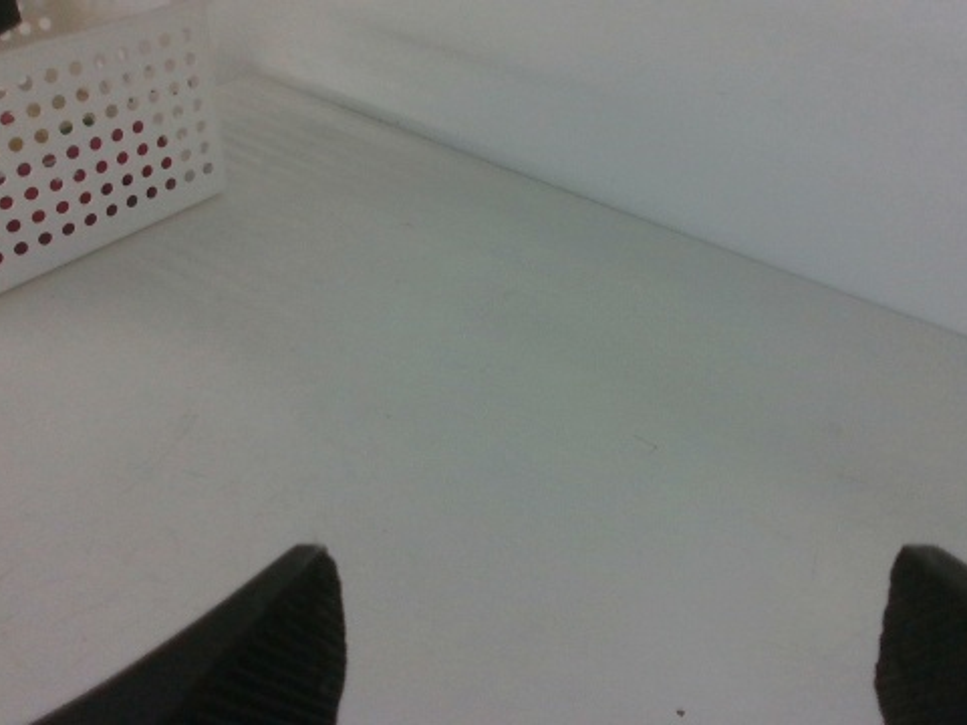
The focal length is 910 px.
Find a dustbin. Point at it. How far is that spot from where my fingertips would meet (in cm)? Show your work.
Where the fingertips would meet: pixel (620, 605), depth ≈ 11.9 cm
Dustbin: pixel (65, 139), depth ≈ 56.0 cm
Ahead = object depth - fingertip depth = 56.0 - 11.9 = 44.1 cm
Right of the fingertips ≈ -31.5 cm
Down from the fingertips ≈ -16.8 cm
Total distance = sqrt(ahead^2 + right^2 + down^2) = sqrt(44.1^2 + (-31.5)^2 + (-16.8)^2) = 56.7 cm
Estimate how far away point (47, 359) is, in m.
0.546
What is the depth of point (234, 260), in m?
0.639
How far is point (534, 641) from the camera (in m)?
0.413
